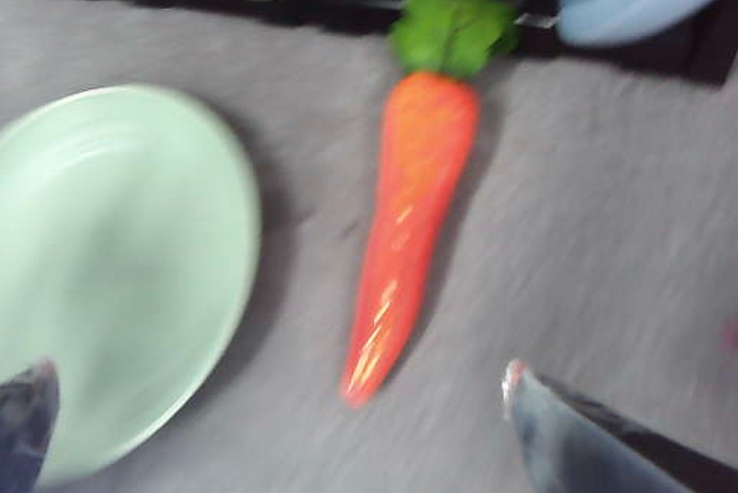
To retreat from the green plate at (x=91, y=245), should a gripper at the image's centre head right or left in the picture? Answer in JSON.
Answer:
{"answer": "right"}
Would the centre of the photo get closer to the green plate at (x=91, y=245) if the green plate at (x=91, y=245) were nudged slightly rightward? Answer in JSON.
Answer:
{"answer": "yes"}
